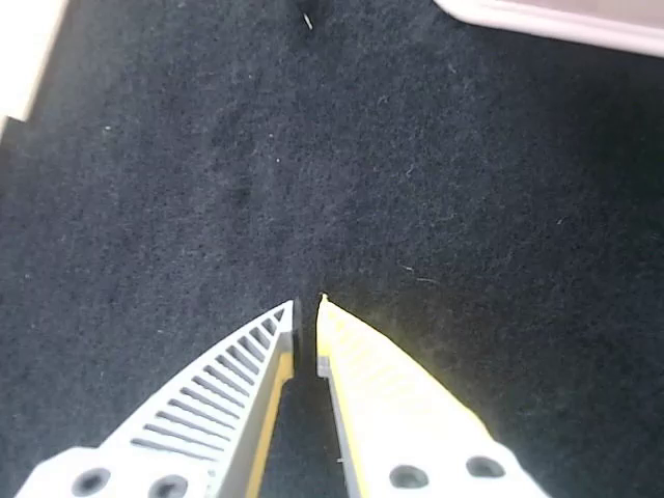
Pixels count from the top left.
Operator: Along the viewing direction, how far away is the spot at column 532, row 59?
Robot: approximately 0.135 meters
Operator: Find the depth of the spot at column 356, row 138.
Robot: approximately 0.137 meters
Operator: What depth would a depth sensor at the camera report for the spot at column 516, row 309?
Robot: approximately 0.123 meters
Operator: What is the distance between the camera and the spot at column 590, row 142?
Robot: approximately 0.133 meters
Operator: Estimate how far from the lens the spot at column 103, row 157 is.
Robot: approximately 0.136 meters
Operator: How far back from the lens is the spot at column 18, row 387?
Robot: approximately 0.133 meters
